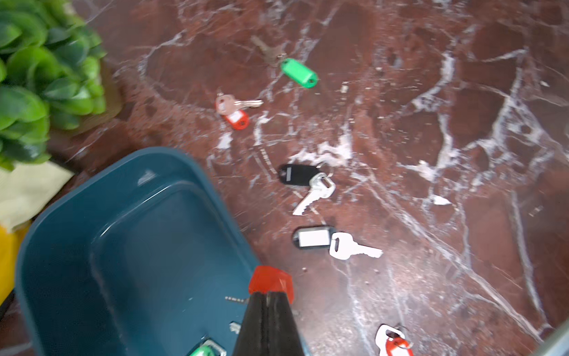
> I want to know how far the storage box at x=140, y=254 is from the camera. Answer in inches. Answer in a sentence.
The storage box at x=140, y=254 is at a depth of 9.1 in.
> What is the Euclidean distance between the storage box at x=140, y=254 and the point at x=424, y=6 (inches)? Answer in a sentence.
The straight-line distance between the storage box at x=140, y=254 and the point at x=424, y=6 is 17.8 in.
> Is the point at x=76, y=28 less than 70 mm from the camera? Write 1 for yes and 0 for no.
0
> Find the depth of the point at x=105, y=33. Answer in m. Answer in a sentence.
In camera coordinates, the point at x=105, y=33 has a depth of 0.284 m.
